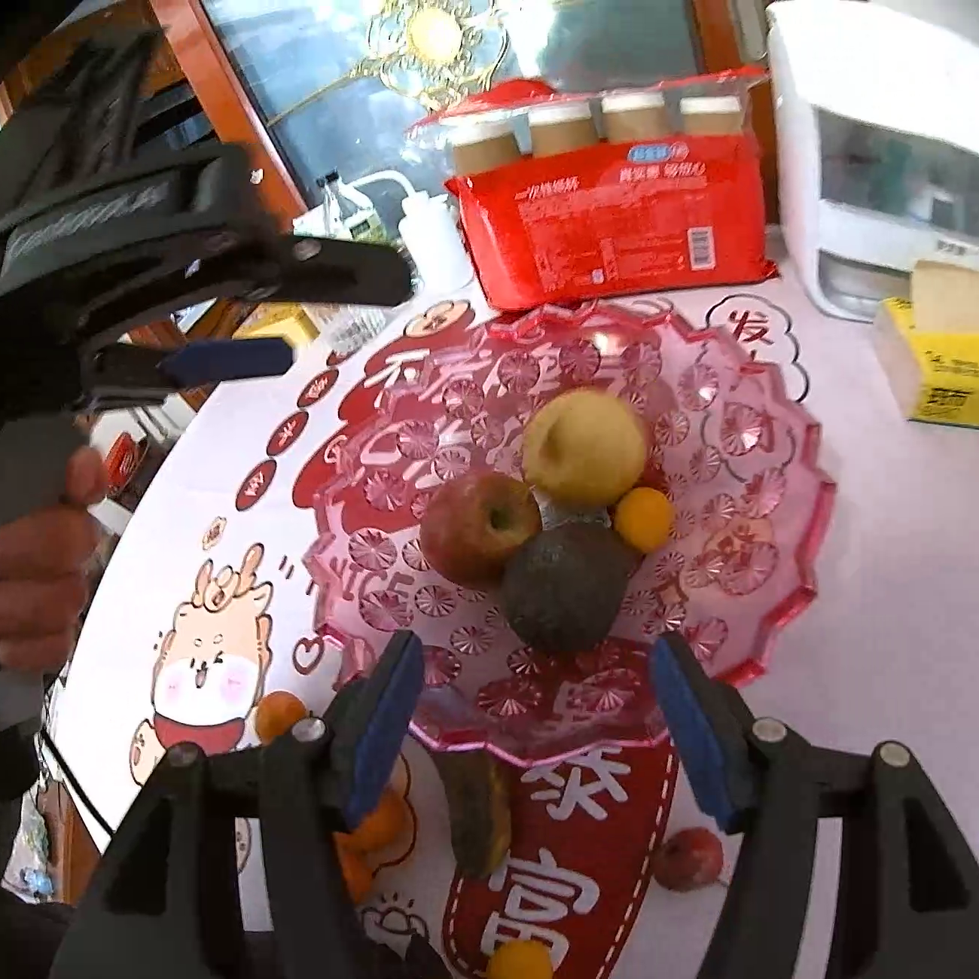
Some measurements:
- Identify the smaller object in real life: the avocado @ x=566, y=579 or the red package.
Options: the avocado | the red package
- the avocado
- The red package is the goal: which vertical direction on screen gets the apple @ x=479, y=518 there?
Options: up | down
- up
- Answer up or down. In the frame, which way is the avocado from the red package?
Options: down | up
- down
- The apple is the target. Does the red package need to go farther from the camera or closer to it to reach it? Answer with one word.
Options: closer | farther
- closer
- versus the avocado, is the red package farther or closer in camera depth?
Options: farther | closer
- farther
